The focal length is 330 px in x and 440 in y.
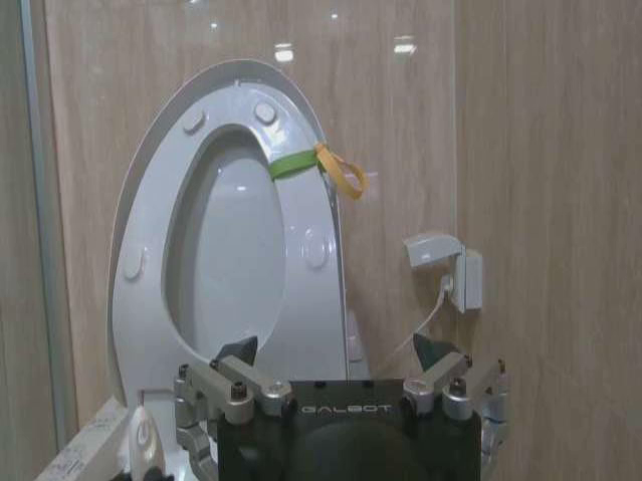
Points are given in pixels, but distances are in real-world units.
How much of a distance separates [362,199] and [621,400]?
59.9 cm

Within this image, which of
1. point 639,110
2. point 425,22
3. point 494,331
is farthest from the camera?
point 425,22

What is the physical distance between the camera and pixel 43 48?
865 mm

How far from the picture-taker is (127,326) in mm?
528

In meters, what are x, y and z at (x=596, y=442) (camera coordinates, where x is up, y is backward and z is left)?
(-0.177, -0.367, -0.322)

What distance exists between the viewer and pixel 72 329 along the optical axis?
0.89 m

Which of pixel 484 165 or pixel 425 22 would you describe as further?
pixel 425 22

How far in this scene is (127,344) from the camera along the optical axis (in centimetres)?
52.8

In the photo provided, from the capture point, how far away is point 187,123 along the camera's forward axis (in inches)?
22.87

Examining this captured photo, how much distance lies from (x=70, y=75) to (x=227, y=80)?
1.921 feet

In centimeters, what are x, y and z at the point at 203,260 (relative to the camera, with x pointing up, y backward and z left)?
(-2.6, -58.1, 21.1)

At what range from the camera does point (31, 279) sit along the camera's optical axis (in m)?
0.84

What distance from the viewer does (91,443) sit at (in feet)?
1.72

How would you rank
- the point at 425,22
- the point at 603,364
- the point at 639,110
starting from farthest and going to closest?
the point at 425,22 > the point at 603,364 > the point at 639,110

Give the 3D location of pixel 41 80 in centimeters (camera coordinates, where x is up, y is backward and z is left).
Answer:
(31.8, -86.0, 74.3)

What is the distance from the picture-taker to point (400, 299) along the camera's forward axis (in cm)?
85.4

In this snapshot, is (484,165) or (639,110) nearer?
(639,110)

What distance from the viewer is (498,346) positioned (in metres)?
0.61

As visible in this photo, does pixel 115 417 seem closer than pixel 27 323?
Yes

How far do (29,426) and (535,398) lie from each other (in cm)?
116.0

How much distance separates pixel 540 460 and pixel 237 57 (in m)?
0.91

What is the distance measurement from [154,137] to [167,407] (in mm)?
361

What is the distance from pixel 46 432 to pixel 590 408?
3.952ft
